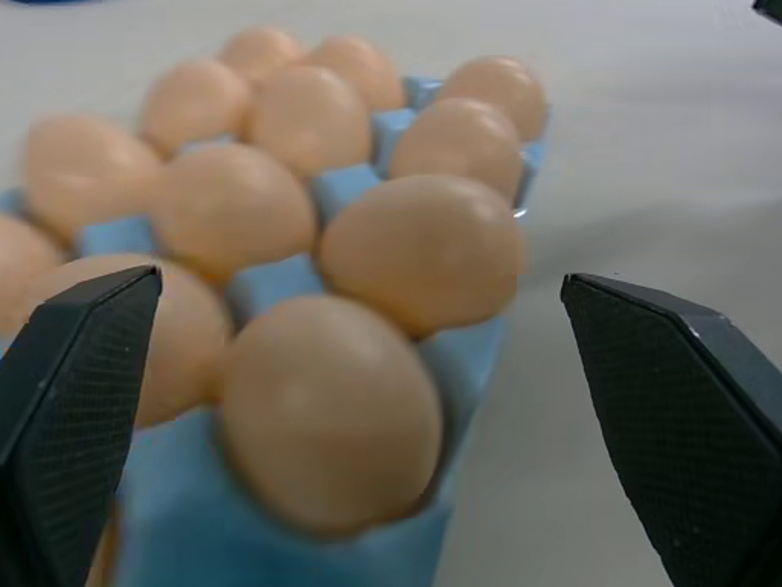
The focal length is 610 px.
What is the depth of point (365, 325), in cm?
12.1
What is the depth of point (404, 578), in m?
0.10
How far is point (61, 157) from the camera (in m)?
0.18
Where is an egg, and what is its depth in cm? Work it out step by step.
Location: (330, 410)
Edges: (268, 311), (388, 519)
Size in the image = sqrt((388 - 268)^2 + (519 - 311)^2) = 240 px
True size: about 4.6 cm
Distance = focal length * true size / size in the image = 610 * 4.6 / 240 = 11.7 cm
